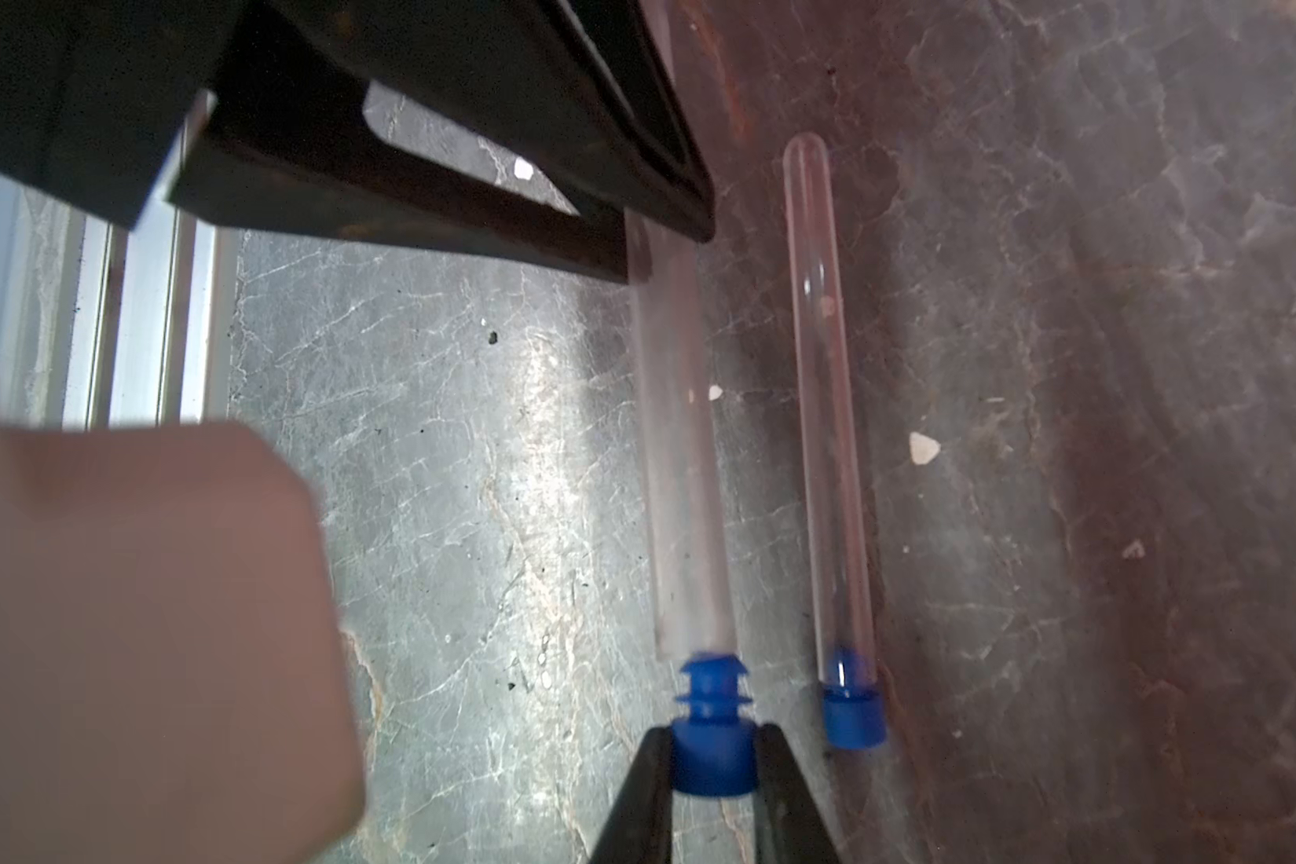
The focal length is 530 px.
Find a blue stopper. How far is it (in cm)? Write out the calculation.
Location: (711, 734)
Endpoints: (671, 727), (755, 726)
Size in pixels = √((755 - 671)² + (727 - 726)²) = 84 px
Real size ≈ 1.4 cm
Depth = focal length · real size / size in pixels = 530 · 1.4 / 84 = 8.8 cm
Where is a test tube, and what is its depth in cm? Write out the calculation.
Location: (832, 473)
Endpoints: (795, 137), (856, 748)
Size in pixels = √((856 - 795)² + (748 - 137)²) = 614 px
Real size ≈ 16.7 cm
Depth = focal length · real size / size in pixels = 530 · 16.7 / 614 = 14.4 cm
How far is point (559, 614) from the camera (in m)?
0.16
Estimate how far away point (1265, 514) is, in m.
0.14
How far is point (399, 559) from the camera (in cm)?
17.1
